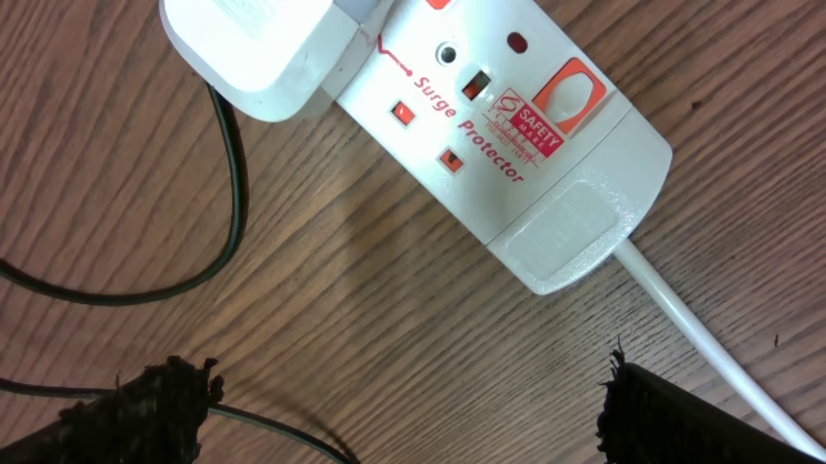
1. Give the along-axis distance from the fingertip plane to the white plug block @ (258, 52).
4.2 cm
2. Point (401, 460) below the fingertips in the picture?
Yes
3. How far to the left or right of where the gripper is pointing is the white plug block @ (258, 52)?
Left 3.8 cm
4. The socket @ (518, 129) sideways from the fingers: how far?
Right 3.4 cm
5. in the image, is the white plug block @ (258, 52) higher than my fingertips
Yes
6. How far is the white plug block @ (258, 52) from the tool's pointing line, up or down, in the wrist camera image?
Up 6.8 cm
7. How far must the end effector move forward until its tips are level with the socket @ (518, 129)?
6.1 cm
